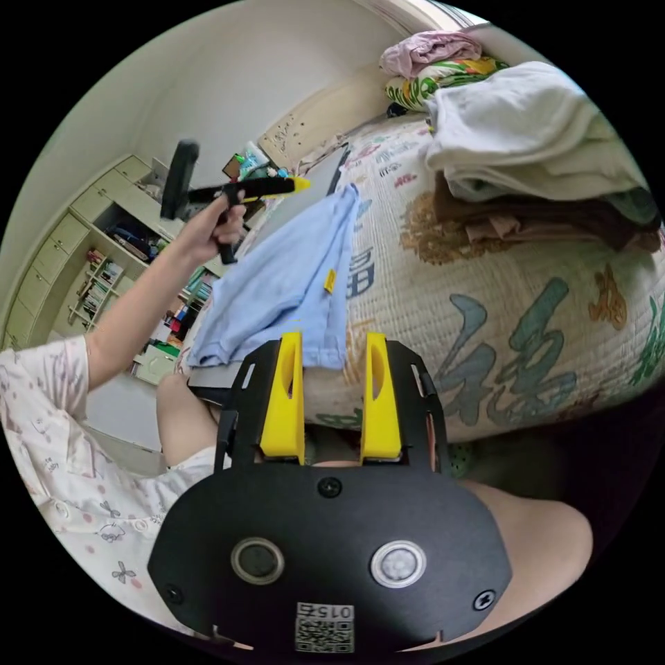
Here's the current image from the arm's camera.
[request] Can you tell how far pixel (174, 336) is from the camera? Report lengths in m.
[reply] 2.36 m
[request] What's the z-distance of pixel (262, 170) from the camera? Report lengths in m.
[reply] 1.77 m
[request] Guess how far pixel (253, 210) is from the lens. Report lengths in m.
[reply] 2.03 m
